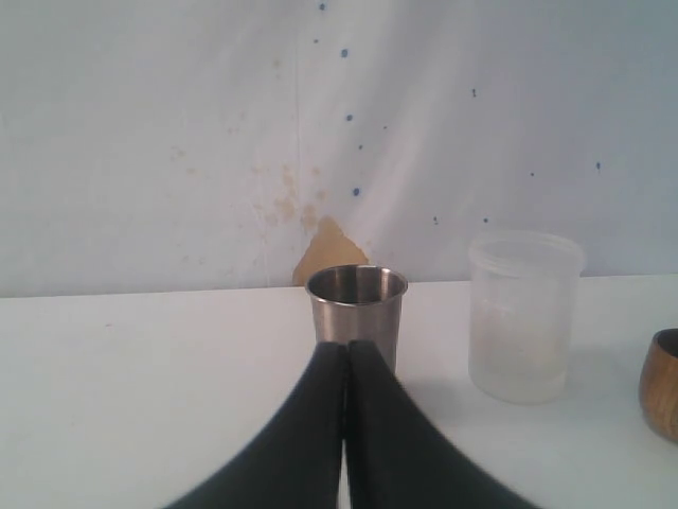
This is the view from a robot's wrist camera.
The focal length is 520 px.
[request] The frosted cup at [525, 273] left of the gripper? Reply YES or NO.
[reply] NO
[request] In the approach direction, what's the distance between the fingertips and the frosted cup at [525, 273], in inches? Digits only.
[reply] 11.4
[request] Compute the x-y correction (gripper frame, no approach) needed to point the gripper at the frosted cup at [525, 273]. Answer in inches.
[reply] right 6.0, down 4.4
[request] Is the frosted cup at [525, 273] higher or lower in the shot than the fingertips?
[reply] higher
